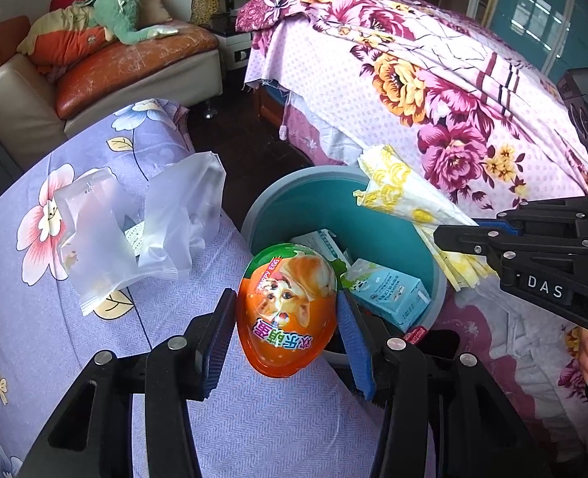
Q1. How far is the orange toy egg at 288,315 from the bin at 259,207? A rough figure will do.
A1. ~0.19 m

Q2. So how far away from us is the point at 270,338 in this picture? A rough figure will do.
A2. ~0.10 m

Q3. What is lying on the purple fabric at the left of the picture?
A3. It is a crumpled, see-through plastic bag.

Q4. What's the extra depth of the bin at 259,207 beyond the orange toy egg at 288,315? A rough figure will do.
A4. ~0.17 m

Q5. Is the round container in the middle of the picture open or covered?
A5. Open at the top

Q6. Estimate the camera's range to the point at 119,345. A rough figure will do.
A6. ~0.15 m

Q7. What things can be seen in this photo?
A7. There are black grippers, an orange egg-shaped package, a teal bin with boxes in it, a clear plastic bag, a yellow and white wrapper, flowered bedding and a leather seat.

